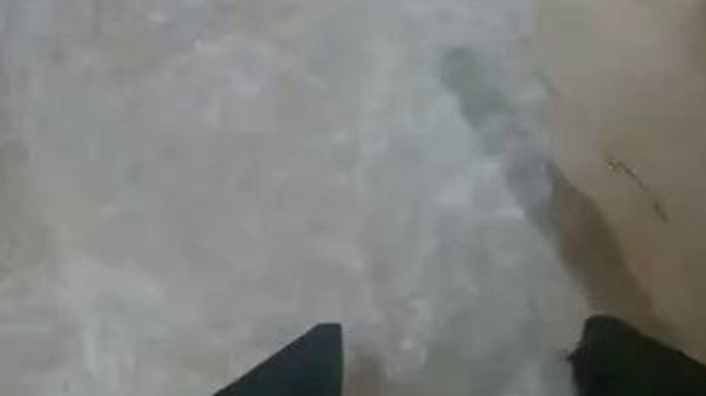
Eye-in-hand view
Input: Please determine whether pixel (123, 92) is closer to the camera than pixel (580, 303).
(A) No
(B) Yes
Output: A
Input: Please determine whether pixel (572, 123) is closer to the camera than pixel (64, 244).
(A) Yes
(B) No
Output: A
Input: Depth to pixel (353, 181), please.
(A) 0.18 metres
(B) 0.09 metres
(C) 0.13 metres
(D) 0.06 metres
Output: C
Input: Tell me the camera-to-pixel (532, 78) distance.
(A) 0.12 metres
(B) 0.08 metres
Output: A
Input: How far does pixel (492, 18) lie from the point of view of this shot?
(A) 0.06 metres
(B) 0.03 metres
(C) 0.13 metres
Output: C
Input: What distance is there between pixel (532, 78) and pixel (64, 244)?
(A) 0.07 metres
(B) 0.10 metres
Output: B
